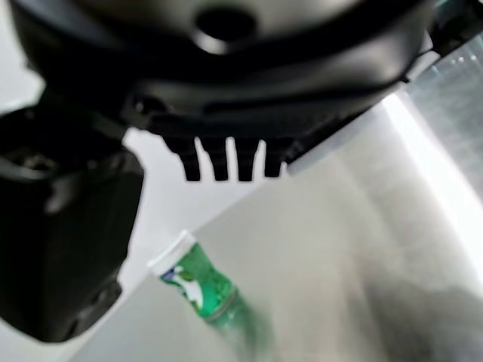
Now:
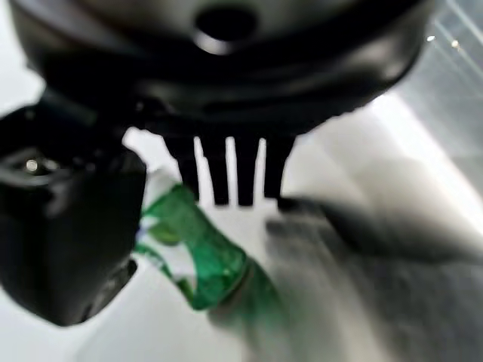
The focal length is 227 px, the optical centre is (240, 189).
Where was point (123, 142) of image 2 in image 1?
on the gripper
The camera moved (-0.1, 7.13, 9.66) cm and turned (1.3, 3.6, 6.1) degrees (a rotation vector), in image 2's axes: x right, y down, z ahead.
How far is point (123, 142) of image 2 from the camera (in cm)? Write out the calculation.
Same point in image 1: it moves with the camera, so can't triangulate
Estimated depth ≈ 6.5 cm
